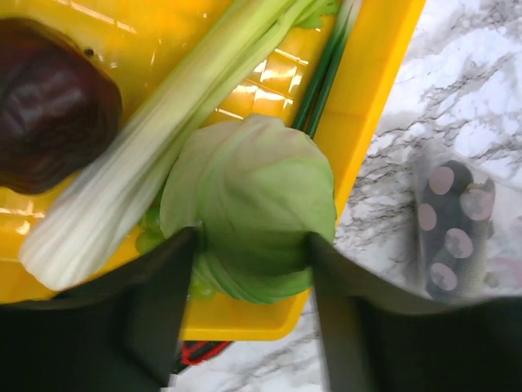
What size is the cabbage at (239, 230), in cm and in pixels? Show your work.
Real size ≈ 8.9 cm
Edge pixels: (212, 288), (289, 128)
Size in the image = √((289 − 212)² + (288 − 128)²) = 178 px
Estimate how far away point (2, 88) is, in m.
0.136
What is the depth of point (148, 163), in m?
0.188
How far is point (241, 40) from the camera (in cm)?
19.1
